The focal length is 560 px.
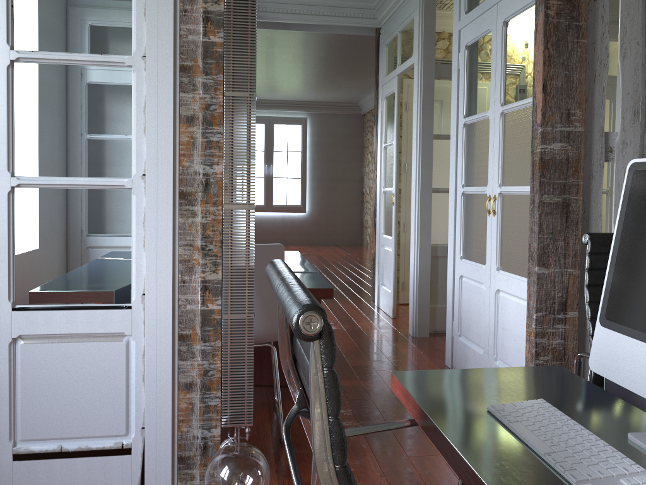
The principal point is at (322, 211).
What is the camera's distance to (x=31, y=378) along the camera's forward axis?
197cm

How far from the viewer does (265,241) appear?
38.4 feet

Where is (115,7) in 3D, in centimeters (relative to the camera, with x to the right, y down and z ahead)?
(-73, -72, 196)

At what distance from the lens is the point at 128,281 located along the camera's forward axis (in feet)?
6.58

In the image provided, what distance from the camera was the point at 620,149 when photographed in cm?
218

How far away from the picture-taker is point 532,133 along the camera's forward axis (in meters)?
2.14

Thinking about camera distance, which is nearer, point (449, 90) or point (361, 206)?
point (449, 90)

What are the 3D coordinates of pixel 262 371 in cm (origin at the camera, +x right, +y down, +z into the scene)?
(-35, 93, 327)

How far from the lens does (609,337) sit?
1.05m

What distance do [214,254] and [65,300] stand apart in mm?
545

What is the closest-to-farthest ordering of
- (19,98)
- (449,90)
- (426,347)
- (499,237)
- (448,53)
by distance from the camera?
1. (19,98)
2. (499,237)
3. (426,347)
4. (449,90)
5. (448,53)

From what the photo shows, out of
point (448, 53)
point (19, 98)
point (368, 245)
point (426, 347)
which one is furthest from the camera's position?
point (368, 245)

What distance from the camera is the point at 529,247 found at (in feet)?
7.07

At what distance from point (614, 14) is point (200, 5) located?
13.4 feet

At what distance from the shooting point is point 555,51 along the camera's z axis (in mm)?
2078

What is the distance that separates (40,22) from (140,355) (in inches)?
47.8

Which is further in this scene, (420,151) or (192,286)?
(420,151)

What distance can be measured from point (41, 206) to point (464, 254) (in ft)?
8.00

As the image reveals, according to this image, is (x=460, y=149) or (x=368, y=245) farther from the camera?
(x=368, y=245)

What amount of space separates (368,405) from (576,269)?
55.3 inches

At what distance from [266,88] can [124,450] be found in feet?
28.6

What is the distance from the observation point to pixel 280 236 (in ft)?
38.6

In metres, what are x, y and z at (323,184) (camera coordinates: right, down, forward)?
(0.02, -0.58, 11.85)
